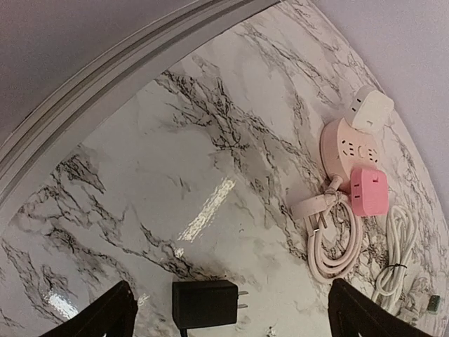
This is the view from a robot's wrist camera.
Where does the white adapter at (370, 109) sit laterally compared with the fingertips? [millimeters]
167 mm to the right

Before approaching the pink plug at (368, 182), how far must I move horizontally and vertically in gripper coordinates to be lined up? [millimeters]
158 mm to the right and 22 mm down

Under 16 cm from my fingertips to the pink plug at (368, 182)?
no

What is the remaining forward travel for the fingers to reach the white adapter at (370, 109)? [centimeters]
19.0 cm

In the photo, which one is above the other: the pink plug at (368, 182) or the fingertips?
the pink plug at (368, 182)

